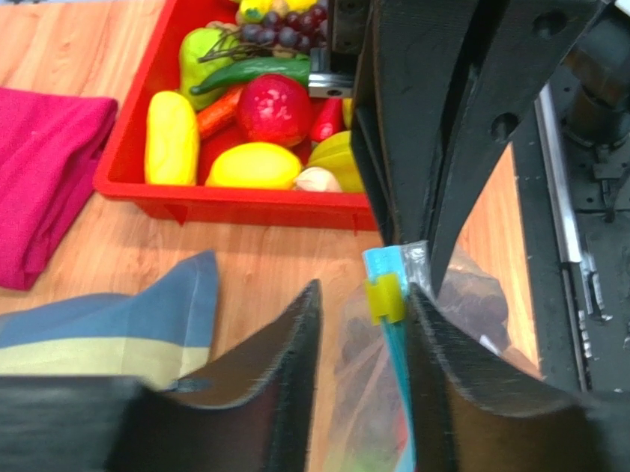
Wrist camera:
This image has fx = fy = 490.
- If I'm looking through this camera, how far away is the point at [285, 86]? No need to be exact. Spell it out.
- four hundred eighty-one millimetres
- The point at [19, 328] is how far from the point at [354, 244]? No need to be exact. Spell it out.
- two hundred seventy-four millimetres
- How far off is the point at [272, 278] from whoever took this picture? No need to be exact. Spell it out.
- four hundred sixty-eight millimetres
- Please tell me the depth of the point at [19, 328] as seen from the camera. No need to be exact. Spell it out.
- three hundred sixty-one millimetres
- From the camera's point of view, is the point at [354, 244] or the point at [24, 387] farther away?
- the point at [354, 244]
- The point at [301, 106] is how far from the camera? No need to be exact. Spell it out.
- four hundred eighty-four millimetres
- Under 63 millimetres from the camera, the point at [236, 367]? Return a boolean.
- false
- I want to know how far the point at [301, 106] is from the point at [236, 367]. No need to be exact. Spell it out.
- four hundred twenty-five millimetres
